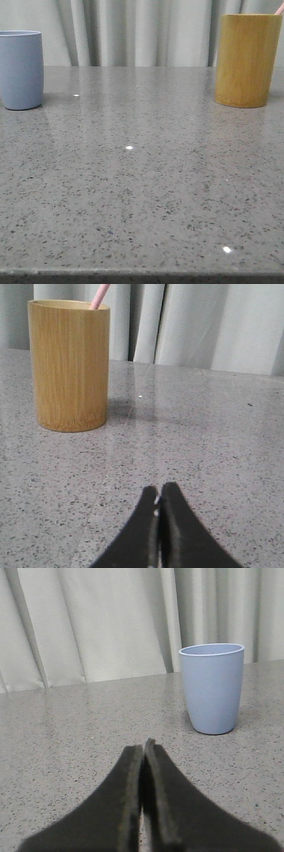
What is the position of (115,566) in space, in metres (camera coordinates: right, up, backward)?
(-0.005, -0.028, -0.071)

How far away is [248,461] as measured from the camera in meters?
0.340

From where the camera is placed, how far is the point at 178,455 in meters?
0.342

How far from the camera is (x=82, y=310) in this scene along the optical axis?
0.319 meters

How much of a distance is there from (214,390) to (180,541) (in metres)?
0.488

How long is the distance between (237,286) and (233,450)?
0.413 meters

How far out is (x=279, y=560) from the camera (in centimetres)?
22.2

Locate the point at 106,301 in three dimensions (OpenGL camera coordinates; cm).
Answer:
(-6.6, 23.4, -64.5)

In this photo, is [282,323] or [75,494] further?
[282,323]

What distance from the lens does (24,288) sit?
68.6 centimetres

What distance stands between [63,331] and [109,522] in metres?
0.180

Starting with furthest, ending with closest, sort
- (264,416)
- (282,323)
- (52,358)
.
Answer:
(282,323)
(264,416)
(52,358)

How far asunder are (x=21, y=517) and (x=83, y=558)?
5.9cm

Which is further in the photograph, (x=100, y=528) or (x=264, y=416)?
(x=264, y=416)

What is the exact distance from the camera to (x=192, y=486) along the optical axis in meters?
0.293

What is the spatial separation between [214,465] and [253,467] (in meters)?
0.039

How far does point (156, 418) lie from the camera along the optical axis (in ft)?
1.398

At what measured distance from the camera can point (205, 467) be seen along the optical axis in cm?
32.3

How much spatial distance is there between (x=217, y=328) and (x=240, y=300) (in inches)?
2.69

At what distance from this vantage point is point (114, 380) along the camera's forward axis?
558 millimetres

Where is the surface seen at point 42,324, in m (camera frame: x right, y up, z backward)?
(-0.092, 0.094, -0.322)

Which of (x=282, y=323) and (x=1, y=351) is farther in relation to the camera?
(x=1, y=351)

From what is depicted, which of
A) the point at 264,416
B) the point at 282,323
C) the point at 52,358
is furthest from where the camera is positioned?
the point at 282,323
